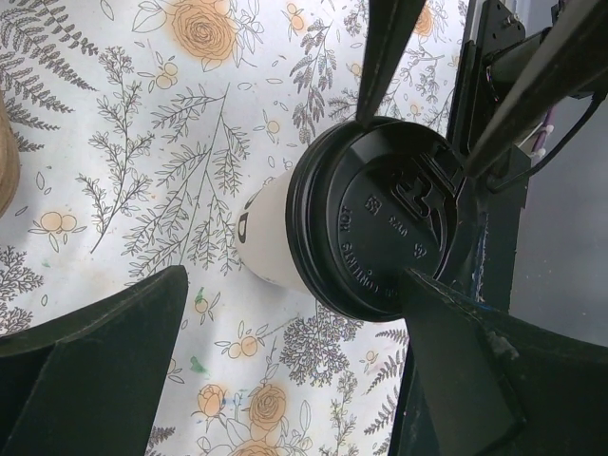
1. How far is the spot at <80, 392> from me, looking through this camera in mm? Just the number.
78
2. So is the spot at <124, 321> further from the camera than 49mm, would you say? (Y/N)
Y
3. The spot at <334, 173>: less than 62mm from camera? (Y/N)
N
